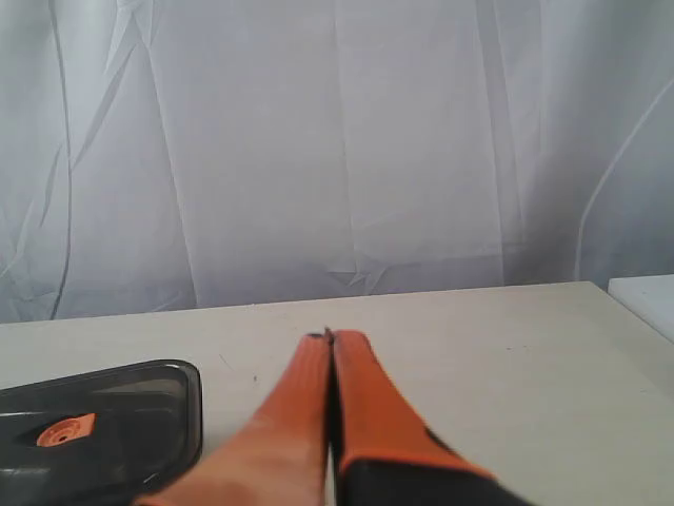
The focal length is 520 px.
What's the camera's distance to the surface at column 104, row 274? Report lengths in centimetres. Roughly 78.2 cm.
Assess if the white block @ column 645, row 298 is at a larger distance from the camera than the lid @ column 100, row 427. Write 1 for yes and 0 for no. 1
How much farther off is the surface at column 80, row 260 than the surface at column 183, row 383? Report lengths in centimetres. Roughly 34.9 cm.
